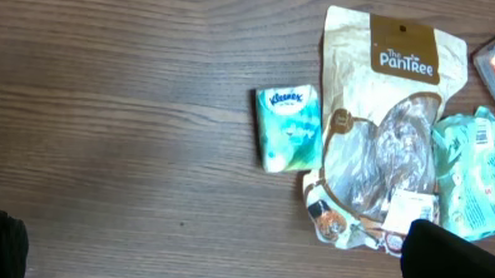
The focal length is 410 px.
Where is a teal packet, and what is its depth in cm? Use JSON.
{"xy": [476, 216], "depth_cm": 38.6}
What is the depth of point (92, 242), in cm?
36.3
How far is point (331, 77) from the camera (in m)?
0.384
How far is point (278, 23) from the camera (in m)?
0.393
